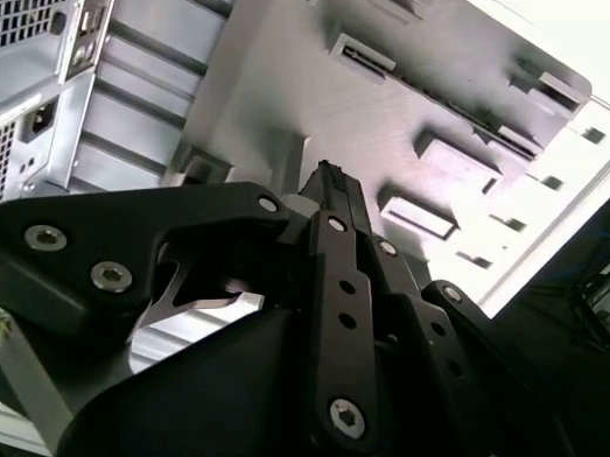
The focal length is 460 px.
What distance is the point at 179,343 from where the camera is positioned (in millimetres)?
427

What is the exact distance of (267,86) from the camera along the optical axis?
28.9cm

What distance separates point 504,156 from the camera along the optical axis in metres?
0.307

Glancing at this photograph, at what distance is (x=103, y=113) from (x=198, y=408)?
0.953 ft

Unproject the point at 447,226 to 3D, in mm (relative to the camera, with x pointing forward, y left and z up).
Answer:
(329, -101, 1)

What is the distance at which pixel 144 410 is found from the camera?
0.061 m

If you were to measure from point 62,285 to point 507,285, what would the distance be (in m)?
0.369

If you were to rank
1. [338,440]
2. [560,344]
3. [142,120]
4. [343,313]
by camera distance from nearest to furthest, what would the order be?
[338,440], [343,313], [142,120], [560,344]

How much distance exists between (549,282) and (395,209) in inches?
45.70

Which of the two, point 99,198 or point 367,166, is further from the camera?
point 367,166

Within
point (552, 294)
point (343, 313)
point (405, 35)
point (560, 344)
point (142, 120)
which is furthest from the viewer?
point (560, 344)

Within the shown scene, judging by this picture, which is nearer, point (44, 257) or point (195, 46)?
point (44, 257)

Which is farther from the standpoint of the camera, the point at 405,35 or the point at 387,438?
the point at 405,35

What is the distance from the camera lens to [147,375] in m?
0.067

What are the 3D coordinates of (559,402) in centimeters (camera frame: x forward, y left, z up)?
(10.1, -5.6, -3.8)

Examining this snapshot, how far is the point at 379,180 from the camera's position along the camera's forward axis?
1.051 ft

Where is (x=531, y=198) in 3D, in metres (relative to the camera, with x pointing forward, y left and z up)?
(0.333, -0.163, 0.021)

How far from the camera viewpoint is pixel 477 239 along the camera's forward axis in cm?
35.3

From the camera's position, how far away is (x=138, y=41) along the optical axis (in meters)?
0.283

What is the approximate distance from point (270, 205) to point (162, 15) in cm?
20.9

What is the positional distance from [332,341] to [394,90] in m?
0.239

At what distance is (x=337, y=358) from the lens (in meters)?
0.076

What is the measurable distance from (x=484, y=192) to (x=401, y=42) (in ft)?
0.374
